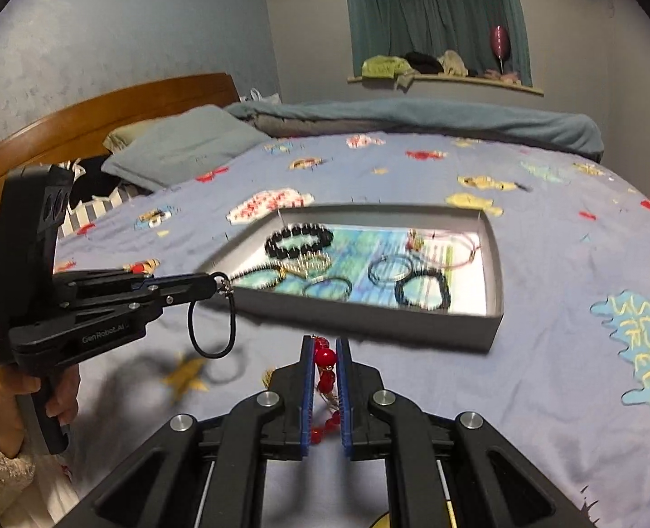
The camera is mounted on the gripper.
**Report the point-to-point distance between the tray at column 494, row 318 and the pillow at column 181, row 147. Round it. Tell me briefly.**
Just about 1.10 metres.

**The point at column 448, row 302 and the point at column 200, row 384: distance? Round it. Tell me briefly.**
Just about 0.22 metres.

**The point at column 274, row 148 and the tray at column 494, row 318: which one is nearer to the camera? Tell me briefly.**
Looks like the tray at column 494, row 318.

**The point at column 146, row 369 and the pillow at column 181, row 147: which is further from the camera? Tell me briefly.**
The pillow at column 181, row 147, I'd say.

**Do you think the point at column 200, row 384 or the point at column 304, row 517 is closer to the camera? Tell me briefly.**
The point at column 304, row 517 is in front.

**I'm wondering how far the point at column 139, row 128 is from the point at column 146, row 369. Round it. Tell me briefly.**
My estimate is 1.22 metres.

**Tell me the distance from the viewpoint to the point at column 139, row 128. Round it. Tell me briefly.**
I'd say 0.94 metres.

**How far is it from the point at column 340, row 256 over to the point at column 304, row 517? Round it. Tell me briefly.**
About 0.26 metres apart.

